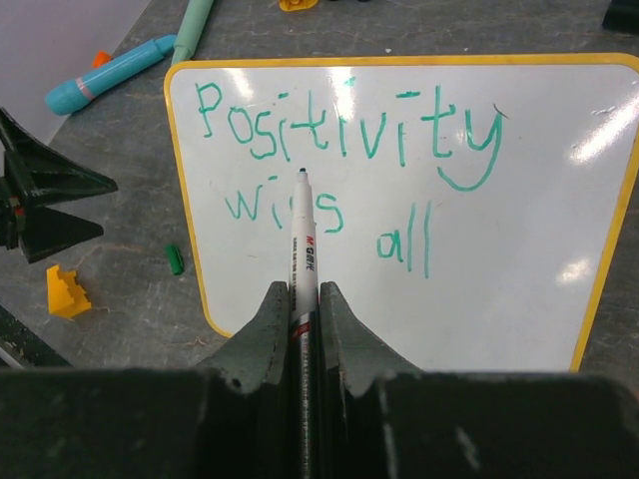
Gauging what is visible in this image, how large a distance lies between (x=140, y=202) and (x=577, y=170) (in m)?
0.525

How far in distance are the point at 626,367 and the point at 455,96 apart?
288 millimetres

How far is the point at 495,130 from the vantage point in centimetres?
27.7

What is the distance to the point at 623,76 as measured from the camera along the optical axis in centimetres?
24.0

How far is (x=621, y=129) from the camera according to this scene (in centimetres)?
25.0

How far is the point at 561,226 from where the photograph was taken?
0.285 meters

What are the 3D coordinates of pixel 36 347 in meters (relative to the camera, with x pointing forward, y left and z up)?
(0.565, 0.379, -0.145)

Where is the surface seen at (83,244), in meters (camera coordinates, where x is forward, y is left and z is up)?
(0.597, 0.332, -0.008)

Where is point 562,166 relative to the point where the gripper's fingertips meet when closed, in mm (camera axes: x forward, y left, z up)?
(121, -155, 64)

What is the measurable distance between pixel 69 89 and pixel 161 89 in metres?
0.147

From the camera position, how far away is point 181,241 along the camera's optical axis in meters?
0.553

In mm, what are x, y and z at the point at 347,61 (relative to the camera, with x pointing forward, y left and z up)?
(297, -20, 123)

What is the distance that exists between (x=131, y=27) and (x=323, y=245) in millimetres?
636

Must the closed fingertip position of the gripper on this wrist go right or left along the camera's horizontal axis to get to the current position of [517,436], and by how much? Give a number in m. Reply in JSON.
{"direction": "right", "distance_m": 0.018}

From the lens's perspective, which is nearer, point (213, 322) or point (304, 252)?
point (304, 252)

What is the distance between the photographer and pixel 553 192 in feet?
0.913

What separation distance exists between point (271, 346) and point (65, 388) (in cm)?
5.8

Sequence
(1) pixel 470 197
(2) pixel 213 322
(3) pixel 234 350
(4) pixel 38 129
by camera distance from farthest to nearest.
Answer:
(4) pixel 38 129 > (2) pixel 213 322 > (1) pixel 470 197 > (3) pixel 234 350

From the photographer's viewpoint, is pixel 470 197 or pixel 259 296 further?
pixel 259 296

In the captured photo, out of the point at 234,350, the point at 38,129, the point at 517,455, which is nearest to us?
the point at 517,455

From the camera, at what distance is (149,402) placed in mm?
33

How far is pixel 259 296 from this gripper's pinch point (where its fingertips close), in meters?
0.282

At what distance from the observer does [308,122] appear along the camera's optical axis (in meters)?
0.327

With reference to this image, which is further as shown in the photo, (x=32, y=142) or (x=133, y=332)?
(x=133, y=332)

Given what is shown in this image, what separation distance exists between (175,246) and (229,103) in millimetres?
262

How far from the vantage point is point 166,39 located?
67.0 centimetres

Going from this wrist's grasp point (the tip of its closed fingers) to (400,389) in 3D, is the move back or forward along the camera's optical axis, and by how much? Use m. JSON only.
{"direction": "back", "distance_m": 0.116}
